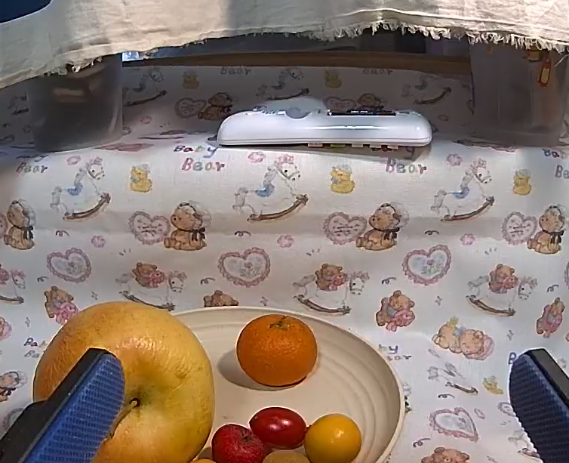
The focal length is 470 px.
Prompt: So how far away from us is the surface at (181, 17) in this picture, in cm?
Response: Around 26.0 cm.

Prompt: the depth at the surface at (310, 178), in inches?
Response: Around 11.6 in.

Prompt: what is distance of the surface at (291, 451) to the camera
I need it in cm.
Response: Around 19.9 cm.

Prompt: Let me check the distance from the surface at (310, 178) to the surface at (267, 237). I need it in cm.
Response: Around 5.1 cm.

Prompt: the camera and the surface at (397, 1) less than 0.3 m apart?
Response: Yes.

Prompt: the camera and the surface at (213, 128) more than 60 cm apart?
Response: No.

